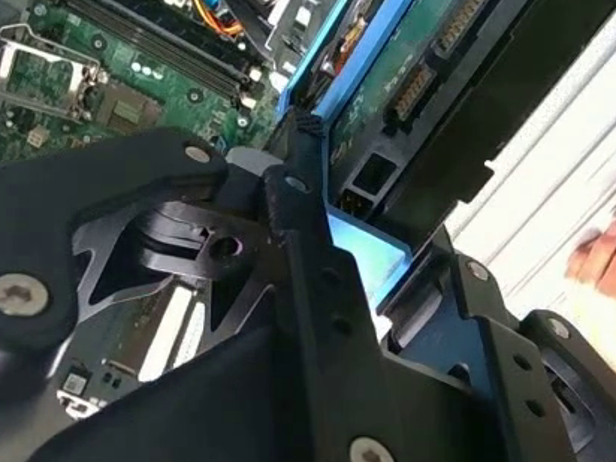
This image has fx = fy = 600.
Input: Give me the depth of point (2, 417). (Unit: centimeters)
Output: 6.5
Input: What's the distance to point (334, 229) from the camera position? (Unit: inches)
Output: 5.0
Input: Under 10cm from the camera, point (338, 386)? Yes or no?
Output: yes
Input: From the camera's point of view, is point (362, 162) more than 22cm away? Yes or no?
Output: no
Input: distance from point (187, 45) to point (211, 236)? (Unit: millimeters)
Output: 319
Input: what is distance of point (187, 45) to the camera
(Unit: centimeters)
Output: 39.8
